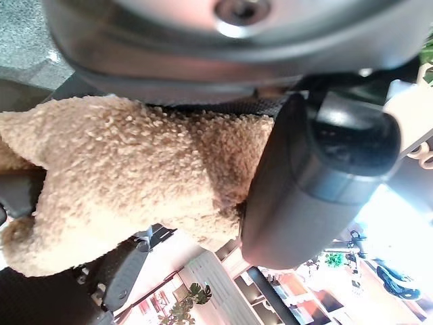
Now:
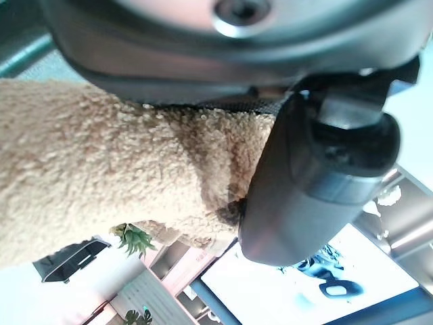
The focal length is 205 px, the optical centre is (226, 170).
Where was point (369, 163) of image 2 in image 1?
on the gripper
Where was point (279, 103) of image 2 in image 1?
on the gripper
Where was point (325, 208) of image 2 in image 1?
on the gripper
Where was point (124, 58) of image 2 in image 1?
on the gripper
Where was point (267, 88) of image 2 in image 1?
on the gripper
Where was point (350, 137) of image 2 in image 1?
on the gripper
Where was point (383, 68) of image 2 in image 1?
on the gripper
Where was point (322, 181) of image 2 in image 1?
on the gripper
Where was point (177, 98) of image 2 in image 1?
on the gripper
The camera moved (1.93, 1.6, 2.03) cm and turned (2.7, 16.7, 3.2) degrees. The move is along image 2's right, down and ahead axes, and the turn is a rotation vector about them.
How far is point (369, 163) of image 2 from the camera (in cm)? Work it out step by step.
In image 1: it moves with the camera, so can't triangulate
Depth by eye ≈ 5.3 cm
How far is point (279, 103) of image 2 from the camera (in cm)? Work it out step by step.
In image 1: it moves with the camera, so can't triangulate
Depth by eye ≈ 6.8 cm
